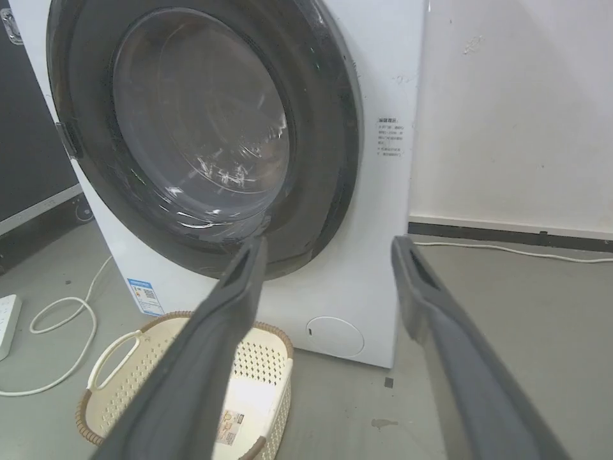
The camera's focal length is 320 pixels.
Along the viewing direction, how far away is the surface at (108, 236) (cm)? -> 66.8 centimeters.
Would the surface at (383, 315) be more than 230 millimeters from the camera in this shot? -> Yes.
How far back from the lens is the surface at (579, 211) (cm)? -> Depth: 82.7 centimeters.
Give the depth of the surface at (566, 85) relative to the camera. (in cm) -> Maybe 70.0 centimeters.
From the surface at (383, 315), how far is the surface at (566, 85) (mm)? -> I get 720 millimeters.
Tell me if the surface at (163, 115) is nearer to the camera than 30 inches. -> Yes.
